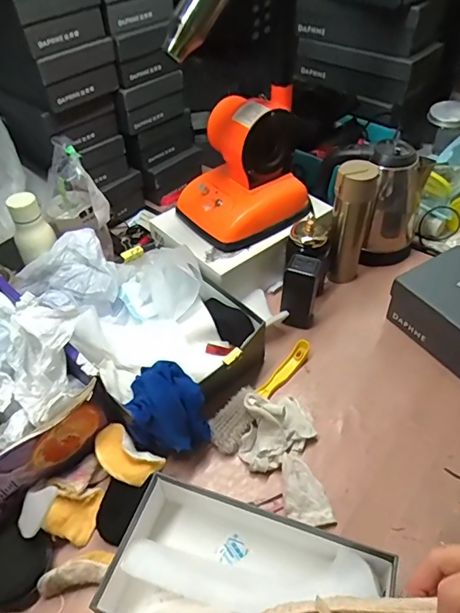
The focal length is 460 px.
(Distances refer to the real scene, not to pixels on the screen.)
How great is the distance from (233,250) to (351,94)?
51.1 cm

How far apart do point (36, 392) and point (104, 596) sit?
25.5 centimetres

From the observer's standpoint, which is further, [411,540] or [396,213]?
[396,213]

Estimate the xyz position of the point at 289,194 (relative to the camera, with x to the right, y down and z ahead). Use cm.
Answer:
(11.5, -21.9, 90.4)

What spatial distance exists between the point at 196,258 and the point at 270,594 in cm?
51.6

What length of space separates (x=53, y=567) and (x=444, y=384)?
24.49 inches

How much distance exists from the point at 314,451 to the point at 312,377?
0.461ft

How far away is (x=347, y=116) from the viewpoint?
1.097 meters

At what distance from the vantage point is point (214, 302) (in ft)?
2.685

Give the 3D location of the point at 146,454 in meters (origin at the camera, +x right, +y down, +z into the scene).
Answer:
(-0.113, 0.201, 0.631)

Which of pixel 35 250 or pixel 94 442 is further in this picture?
pixel 35 250

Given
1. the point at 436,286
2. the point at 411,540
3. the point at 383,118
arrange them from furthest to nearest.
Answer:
the point at 383,118 → the point at 436,286 → the point at 411,540

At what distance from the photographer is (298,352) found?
79.3cm

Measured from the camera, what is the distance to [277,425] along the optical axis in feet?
2.214

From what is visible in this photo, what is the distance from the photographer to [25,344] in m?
0.628

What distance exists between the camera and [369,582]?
1.582 feet

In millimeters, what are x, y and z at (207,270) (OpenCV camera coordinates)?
(-39, -63, 805)

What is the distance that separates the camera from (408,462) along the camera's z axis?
66.7cm

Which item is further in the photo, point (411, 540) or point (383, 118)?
point (383, 118)

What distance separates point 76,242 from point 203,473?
0.430 meters

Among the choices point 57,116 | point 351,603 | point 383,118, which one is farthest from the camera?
point 383,118

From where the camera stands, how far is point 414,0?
0.940m

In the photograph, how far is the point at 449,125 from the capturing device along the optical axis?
3.445ft
